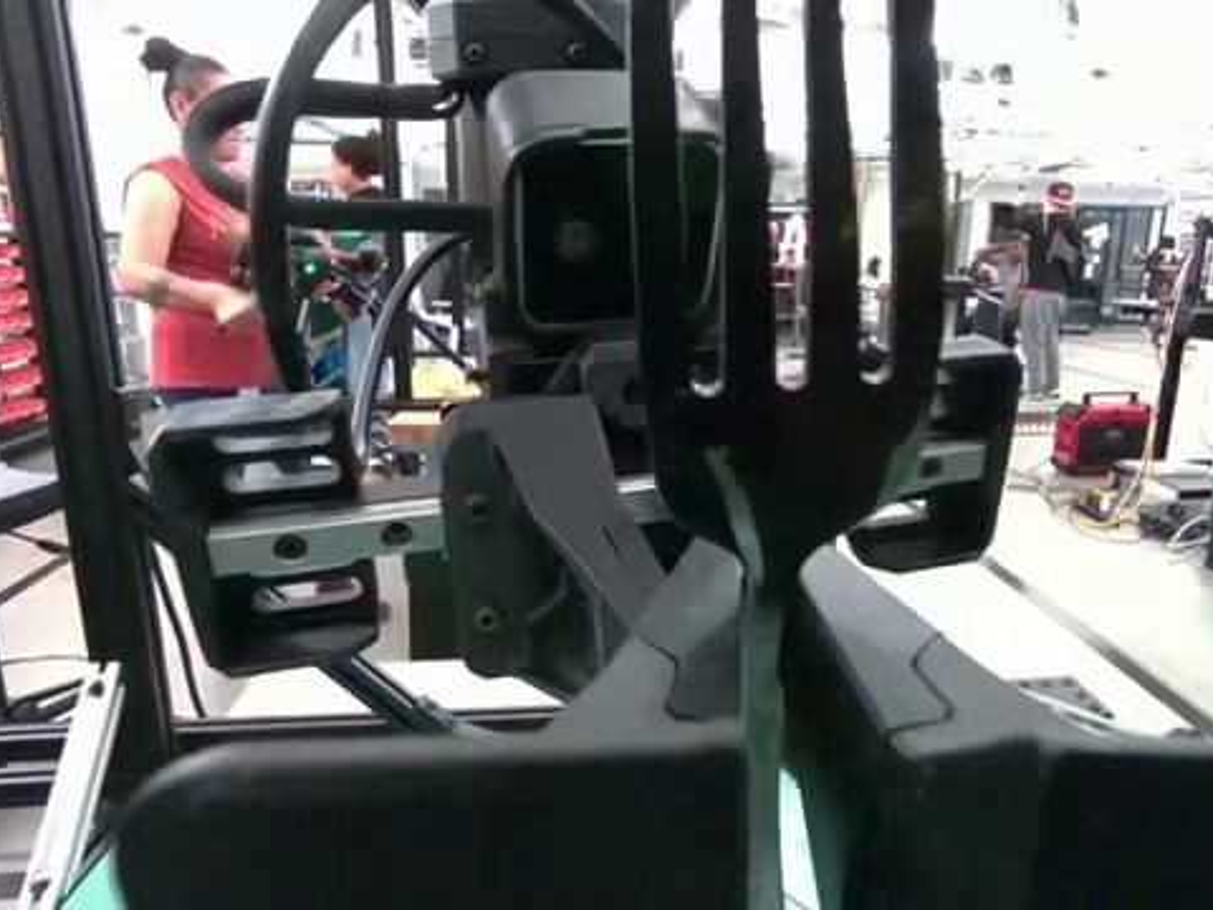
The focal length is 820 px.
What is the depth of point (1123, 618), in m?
2.921
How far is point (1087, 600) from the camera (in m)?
3.063
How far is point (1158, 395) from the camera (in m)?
4.252
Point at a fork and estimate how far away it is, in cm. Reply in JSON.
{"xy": [779, 458], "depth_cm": 8.3}
